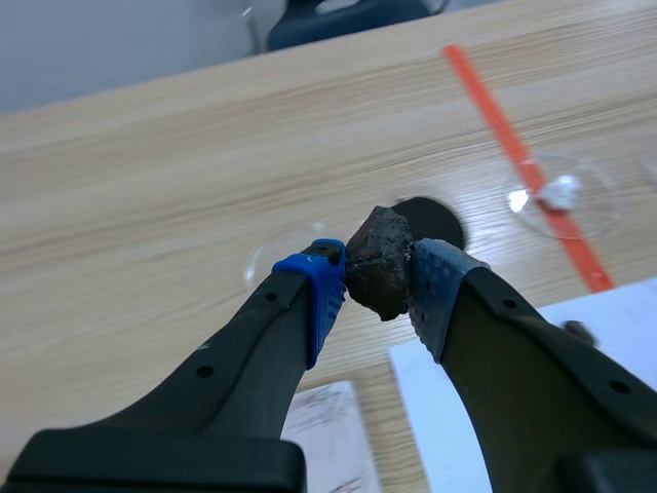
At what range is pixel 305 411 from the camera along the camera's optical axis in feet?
0.871

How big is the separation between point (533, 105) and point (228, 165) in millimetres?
312

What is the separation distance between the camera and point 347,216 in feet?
1.169

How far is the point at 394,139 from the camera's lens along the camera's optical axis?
0.398m

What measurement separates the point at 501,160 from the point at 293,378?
336 millimetres

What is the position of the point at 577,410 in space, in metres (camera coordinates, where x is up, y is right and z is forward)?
(-0.027, 0.042, 0.069)

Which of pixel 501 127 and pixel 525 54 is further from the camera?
pixel 525 54

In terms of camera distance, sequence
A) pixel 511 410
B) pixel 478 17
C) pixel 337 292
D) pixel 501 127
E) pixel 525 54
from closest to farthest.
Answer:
1. pixel 511 410
2. pixel 337 292
3. pixel 501 127
4. pixel 525 54
5. pixel 478 17

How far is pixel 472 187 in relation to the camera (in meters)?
0.361

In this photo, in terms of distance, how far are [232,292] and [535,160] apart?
295mm

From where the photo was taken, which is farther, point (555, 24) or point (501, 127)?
point (555, 24)

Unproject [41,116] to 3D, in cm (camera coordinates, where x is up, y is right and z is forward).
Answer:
(15.8, -33.5, 46.0)

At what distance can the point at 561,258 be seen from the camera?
0.319 metres

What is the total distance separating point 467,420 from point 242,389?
235 mm

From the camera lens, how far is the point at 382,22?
3.390 feet

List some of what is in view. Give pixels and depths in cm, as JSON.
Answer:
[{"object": "streak plate", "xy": [325, 437], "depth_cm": 25.6}, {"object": "mineral", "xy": [381, 263], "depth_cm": 12.5}]

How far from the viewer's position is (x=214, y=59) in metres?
1.005

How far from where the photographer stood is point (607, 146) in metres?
0.370
